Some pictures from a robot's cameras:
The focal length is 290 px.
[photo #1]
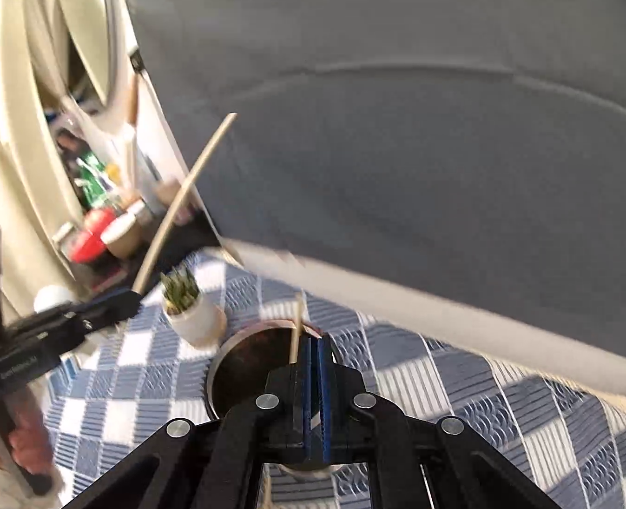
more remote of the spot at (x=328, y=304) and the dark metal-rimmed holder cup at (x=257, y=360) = The spot at (x=328, y=304).
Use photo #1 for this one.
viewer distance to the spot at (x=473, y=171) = 24.6cm.
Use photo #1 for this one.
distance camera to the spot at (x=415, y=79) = 22.0cm.
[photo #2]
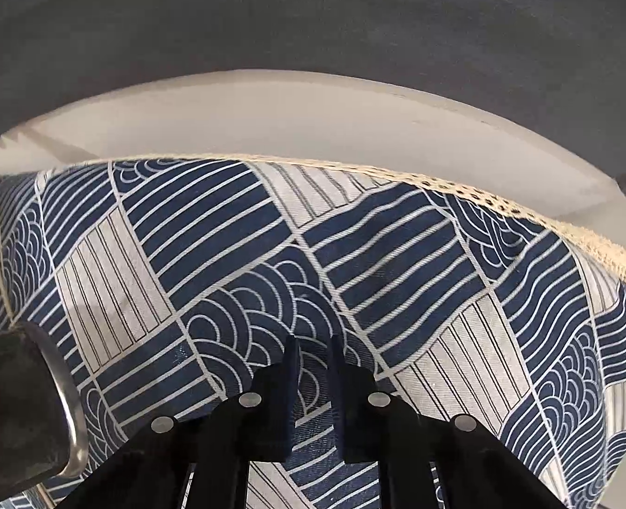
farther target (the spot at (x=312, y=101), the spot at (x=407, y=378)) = The spot at (x=312, y=101).
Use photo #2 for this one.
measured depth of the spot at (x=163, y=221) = 11.5cm.
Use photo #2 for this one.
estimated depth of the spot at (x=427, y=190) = 12.0cm.
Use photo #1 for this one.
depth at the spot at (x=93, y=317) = 12.9cm.
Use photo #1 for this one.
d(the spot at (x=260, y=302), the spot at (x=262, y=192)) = 18.3cm.
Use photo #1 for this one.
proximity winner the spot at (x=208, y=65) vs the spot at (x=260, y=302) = The spot at (x=208, y=65).
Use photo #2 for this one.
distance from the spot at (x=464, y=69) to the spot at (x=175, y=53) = 14.0cm.
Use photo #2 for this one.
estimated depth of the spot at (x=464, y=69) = 9.8cm.
